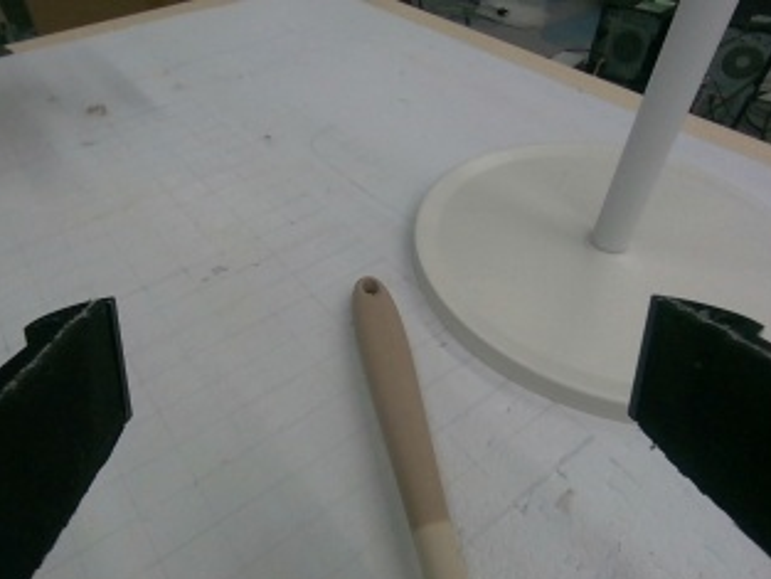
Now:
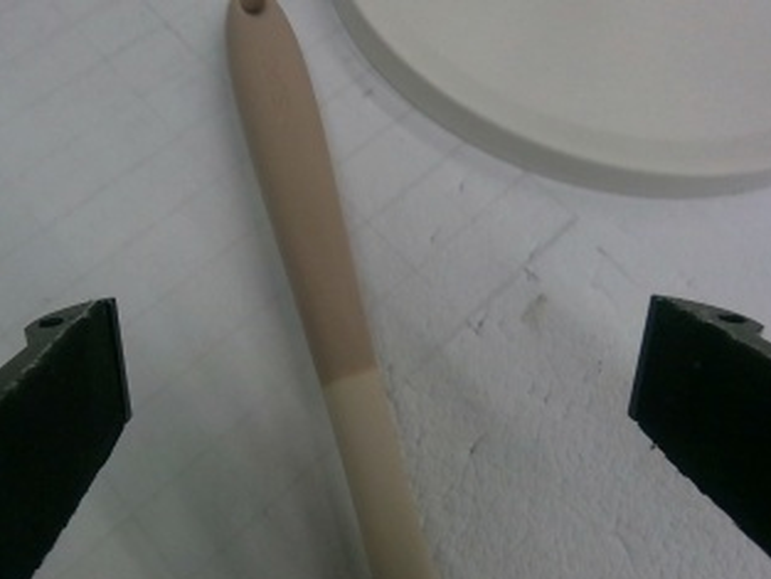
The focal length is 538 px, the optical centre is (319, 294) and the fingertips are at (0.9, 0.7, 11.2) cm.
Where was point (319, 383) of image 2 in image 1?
[410, 529]
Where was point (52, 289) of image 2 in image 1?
[228, 455]
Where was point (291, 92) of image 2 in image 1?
[393, 341]
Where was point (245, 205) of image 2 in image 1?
[359, 411]
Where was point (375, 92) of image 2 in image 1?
[448, 344]
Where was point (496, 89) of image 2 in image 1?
[529, 346]
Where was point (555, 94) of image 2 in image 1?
[570, 351]
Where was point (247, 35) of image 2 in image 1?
[366, 305]
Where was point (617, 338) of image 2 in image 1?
[630, 527]
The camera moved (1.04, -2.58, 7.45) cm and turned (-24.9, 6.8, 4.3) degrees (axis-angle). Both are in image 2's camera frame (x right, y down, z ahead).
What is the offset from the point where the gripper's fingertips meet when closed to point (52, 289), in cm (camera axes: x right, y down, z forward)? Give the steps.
Match in image 1: (228, 455)
Lens distortion: small
Without the rotation = (228, 455) rotated by (24.9, -6.8, -4.3) degrees = (168, 226)
Shift in x = 168 − 52 = 116 px
Pixels from centre = 168 − 319 = -151 px
Depth = (focal length × move right − pixels from centre × move ahead) / shift = (538 × 1.04 − (-151) × 7.45) / 116 = (559.52 − (-1124.95)) / 116 = 1684.47 / 116 = 14.5 cm
Right of the camera = (x − centre x) × depth / focal length = (52 − 319) × 14.5 / 538 = -7.2 cm
Down from the camera = (y − centre y) × depth / focal length = (289 − 294) × 14.5 / 538 = -0.1 cm
From the fingertips = (right, down, depth) − fingertips = (-7.2, -0.1, 14.5) − (0.9, 0.7, 11.2) = (-8.1, -0.8, 3.3) cm
If I closed now, would that point be between the fingertips? no
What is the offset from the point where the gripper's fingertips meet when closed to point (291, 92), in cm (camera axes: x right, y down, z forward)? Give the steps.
Match in image 1: (393, 341)
Lens distortion: small
Without the rotation = (393, 341) rotated by (24.9, -6.8, -4.3) degrees = (324, 96)
Shift in x = 324 − 291 = 33 px
Pixels from centre = 324 − 319 = 5 px
Depth = (focal length × move right − pixels from centre × move ahead) / shift = (538 × 1.04 − 5 × 7.45) / 33 = (559.52 − 37.25) / 33 = 522.27 / 33 = 15.8 cm
Right of the camera = (x − centre x) × depth / focal length = (291 − 319) × 15.8 / 538 = -0.8 cm
Down from the camera = (y − centre y) × depth / focal length = (92 − 294) × 15.8 / 538 = -5.9 cm
From the fingertips = (right, down, depth) − fingertips = (-0.8, -5.9, 15.8) − (0.9, 0.7, 11.2) = (-1.7, -6.6, 4.6) cm
If I closed now, would that point be between the fingertips? no
